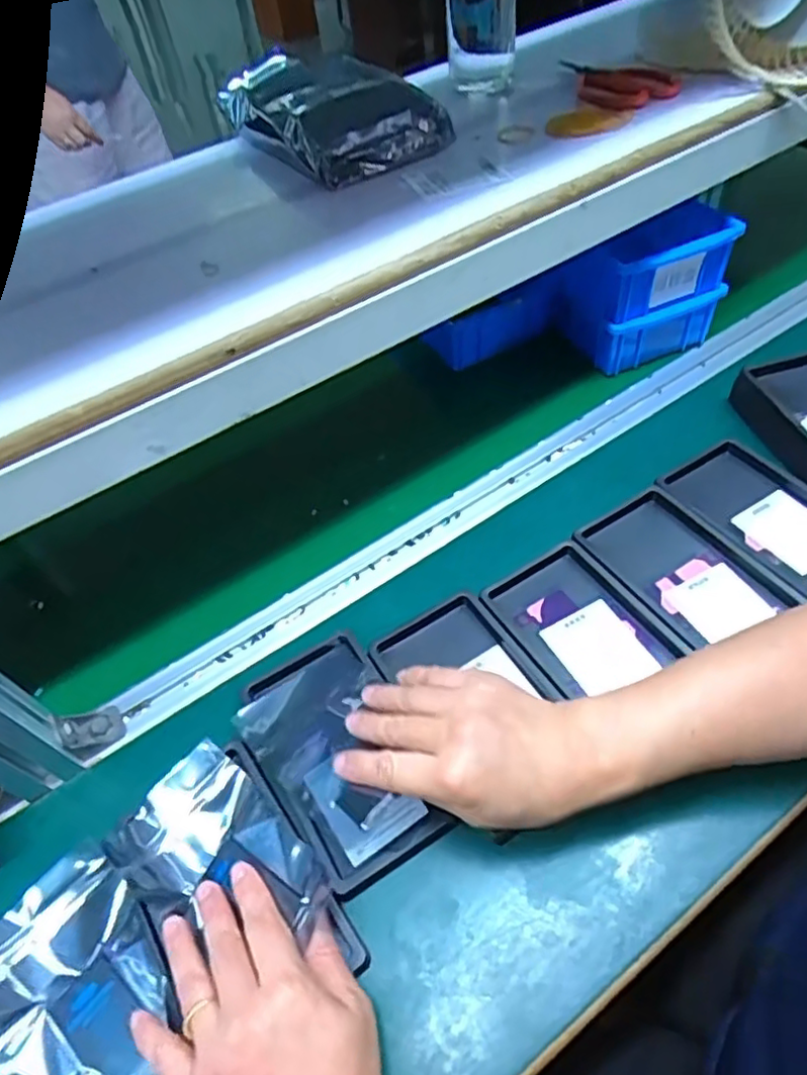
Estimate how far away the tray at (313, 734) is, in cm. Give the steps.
Endpoints: (287, 665), (403, 862)
Physical size ≈ 15.4 cm
Apparent size = sqrt((403 - 287)^2 + (862 - 665)^2) = 229 px
Focal length ≈ 640 px
Distance = focal length * physical size / apparent size = 640 * 15.4 / 229 = 43.0 cm
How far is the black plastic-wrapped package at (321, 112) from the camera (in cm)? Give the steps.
Endpoints: (218, 95), (453, 141)
Physical size ≈ 19.8 cm
Apparent size = sqrt((453 - 218)^2 + (141 - 95)^2) = 239 px
Distance = focal length * physical size / apparent size = 640 * 19.8 / 239 = 53.0 cm
